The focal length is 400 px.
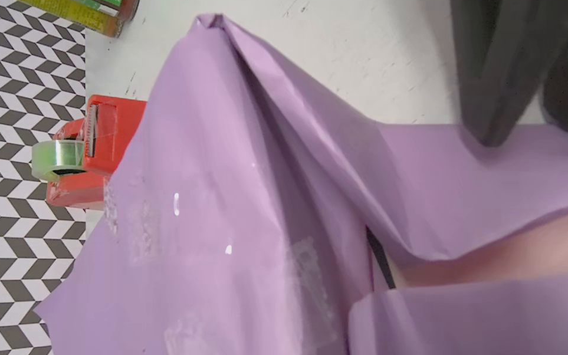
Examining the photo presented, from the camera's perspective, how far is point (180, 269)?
0.094 meters

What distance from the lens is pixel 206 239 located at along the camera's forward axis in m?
0.090

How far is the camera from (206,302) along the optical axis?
0.281ft

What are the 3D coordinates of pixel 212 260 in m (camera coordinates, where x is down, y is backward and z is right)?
(0.017, -0.087, -0.016)

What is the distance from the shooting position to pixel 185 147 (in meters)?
0.102

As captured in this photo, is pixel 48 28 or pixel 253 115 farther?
pixel 48 28

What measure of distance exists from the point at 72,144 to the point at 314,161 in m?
0.277

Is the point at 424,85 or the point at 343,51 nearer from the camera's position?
the point at 424,85

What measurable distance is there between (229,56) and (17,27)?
65.8 centimetres

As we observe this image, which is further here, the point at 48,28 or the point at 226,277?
the point at 48,28

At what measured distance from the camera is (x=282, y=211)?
8.3 centimetres

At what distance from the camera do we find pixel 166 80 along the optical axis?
112 millimetres

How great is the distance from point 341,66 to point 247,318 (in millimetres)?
127

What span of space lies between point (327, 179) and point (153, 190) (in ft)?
0.160

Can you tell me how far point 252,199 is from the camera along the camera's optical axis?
0.085 meters

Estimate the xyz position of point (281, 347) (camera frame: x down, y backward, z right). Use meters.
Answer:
(0.029, -0.072, 0.000)

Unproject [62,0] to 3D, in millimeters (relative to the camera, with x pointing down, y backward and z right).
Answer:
(-167, -413, -224)

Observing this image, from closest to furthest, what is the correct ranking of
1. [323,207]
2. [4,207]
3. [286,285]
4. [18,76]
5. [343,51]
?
[286,285], [323,207], [343,51], [4,207], [18,76]

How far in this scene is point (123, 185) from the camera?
0.135m

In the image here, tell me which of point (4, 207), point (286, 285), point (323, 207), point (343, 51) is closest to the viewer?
point (286, 285)

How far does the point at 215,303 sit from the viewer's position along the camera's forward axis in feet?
0.274

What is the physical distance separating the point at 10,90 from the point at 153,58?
323 mm

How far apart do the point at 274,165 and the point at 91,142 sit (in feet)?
0.723
